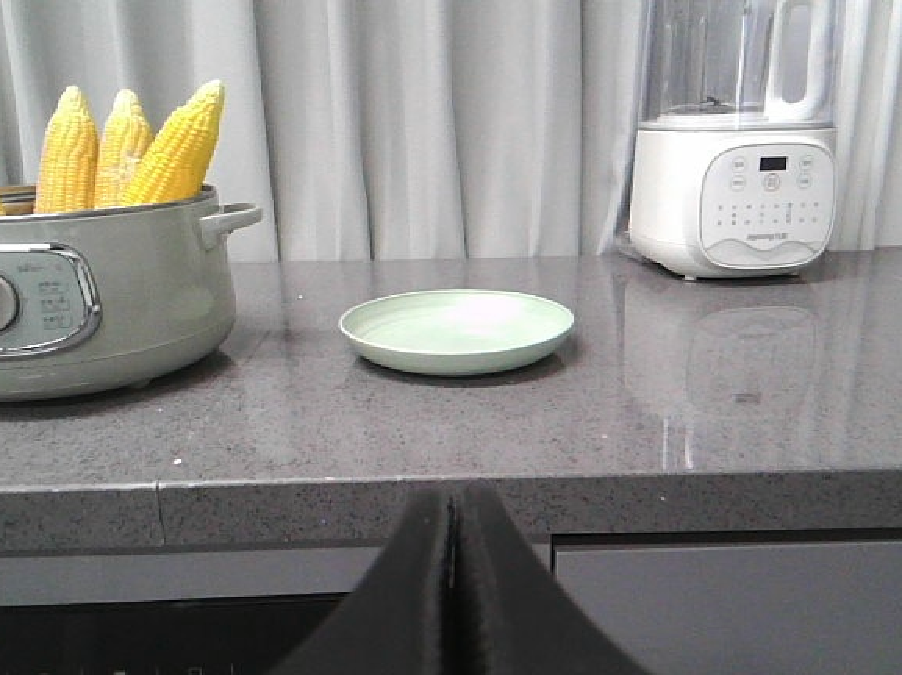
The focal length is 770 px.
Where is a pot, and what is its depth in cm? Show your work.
Location: (107, 297)
Edges: (107, 210), (109, 388)
Span in pixels = √((109 − 107)² + (388 − 210)²) = 178 px
Physical span ≈ 12.3 cm
Distance = focal length × physical span ÷ span in pixels = 770 × 12.3 ÷ 178 = 53.2 cm
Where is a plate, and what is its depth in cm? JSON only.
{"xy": [433, 332], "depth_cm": 68.7}
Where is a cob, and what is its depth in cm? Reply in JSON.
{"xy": [172, 167], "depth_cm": 58.2}
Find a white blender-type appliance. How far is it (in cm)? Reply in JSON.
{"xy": [732, 199], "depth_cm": 81.9}
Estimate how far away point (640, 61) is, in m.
0.960
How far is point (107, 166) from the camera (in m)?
0.656
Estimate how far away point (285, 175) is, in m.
1.019
